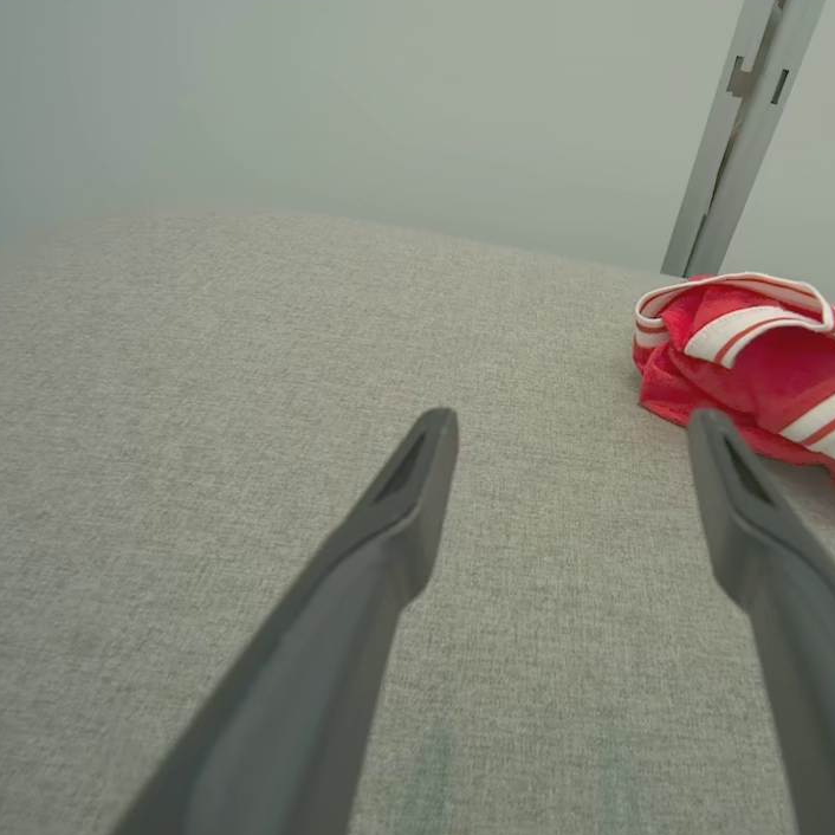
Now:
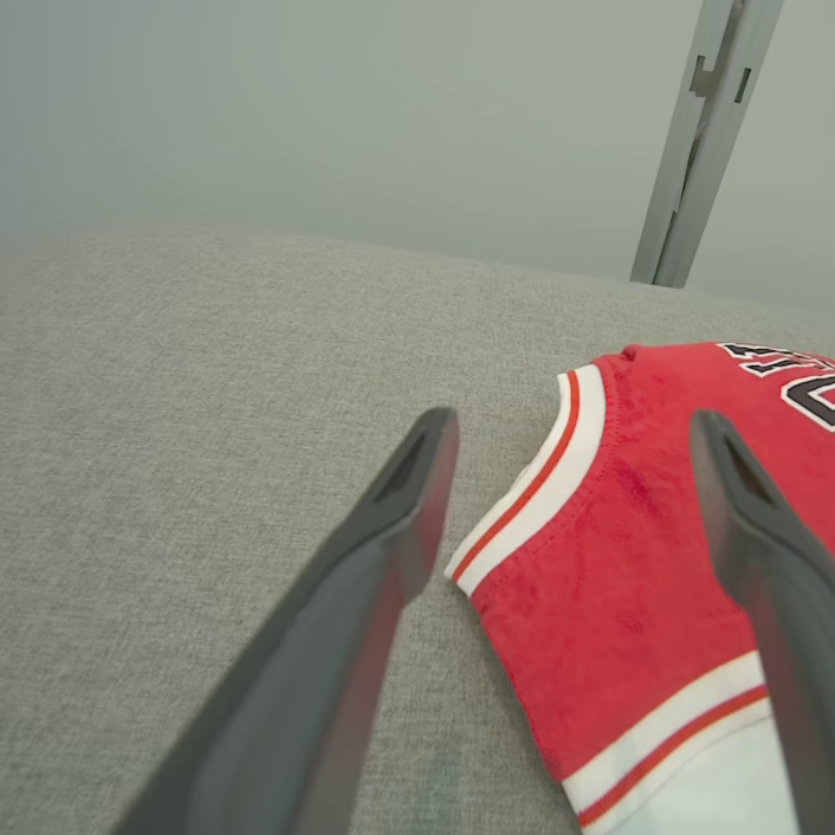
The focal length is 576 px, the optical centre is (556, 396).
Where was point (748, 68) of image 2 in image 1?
[785, 69]
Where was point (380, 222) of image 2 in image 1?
[418, 212]
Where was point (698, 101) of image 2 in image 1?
[735, 100]
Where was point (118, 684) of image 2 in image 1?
[201, 611]
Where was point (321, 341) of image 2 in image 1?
[374, 316]
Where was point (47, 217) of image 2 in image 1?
[100, 197]
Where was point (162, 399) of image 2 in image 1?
[230, 362]
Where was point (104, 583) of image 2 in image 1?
[185, 523]
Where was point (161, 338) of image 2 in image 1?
[226, 308]
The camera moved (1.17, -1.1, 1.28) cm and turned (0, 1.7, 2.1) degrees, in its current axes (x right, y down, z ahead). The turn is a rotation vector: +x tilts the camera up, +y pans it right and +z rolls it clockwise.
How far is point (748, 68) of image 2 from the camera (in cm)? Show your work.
Same point in image 1: (785, 69)
Lens distortion: small
Corrected for the turn = (785, 69) rotated by (0, -1.7, -2.1) degrees = (753, 65)
Parallax in x = 753 - 748 = 5 px, too small to triangulate
Depth ≈ 61.1 cm
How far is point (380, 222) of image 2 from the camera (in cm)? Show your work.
Same point in image 1: (418, 212)
Lens distortion: small
Corrected for the turn = (418, 212) rotated by (0, -1.7, -2.1) degrees = (393, 216)
Parallax in x = 393 - 380 = 13 px
Pixels from centre = 393 - 556 = -163 px
Depth = (focal length · move right - pixels from centre · move ahead) / parallax = (576 · 1.17 - (-163) · 1.28) / 13 = (673.92 - (-208.64)) / 13 = 882.56 / 13 = 67.9 cm
